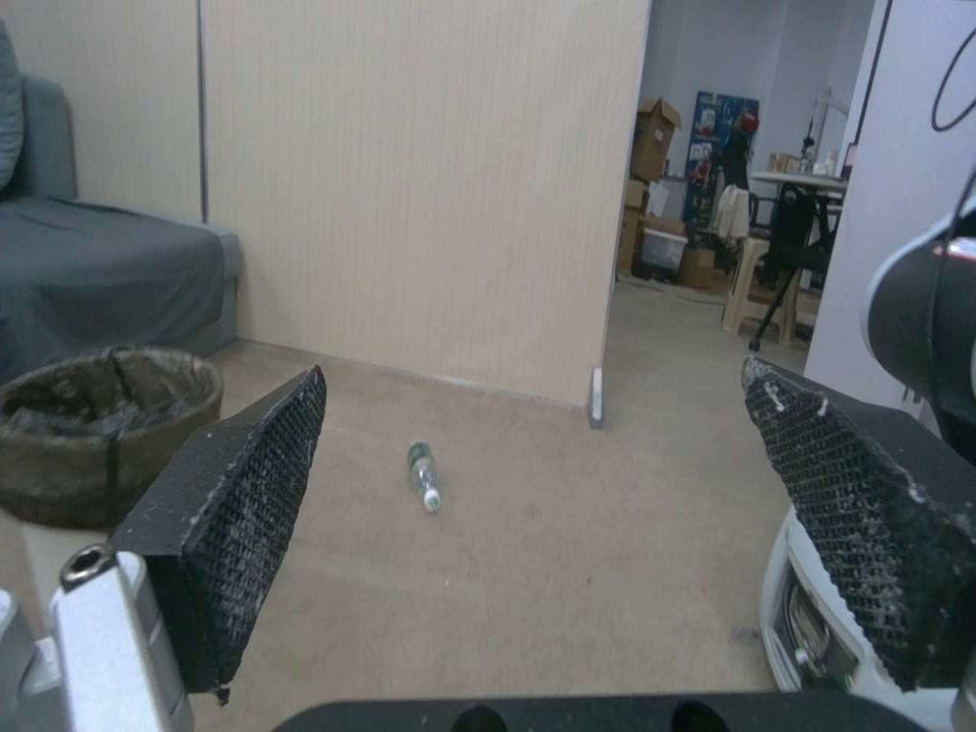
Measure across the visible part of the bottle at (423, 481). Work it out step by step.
True size ≈ 14.7 cm
Endpoints: (417, 442), (428, 512)
Size in the image = √((428 - 417)² + (512 - 442)²) = 71 px
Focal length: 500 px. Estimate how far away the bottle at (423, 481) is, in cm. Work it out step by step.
Distance = focal length × true size / size in the image = 500 × 14.7 / 71 = 103.5 cm
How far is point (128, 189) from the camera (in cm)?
156.7
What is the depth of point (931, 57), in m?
1.232
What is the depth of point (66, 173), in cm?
147.8
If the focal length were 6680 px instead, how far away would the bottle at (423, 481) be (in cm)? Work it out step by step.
Distance = focal length × true size / size in the image = 6680 × 14.7 / 71 = 1383.0 cm
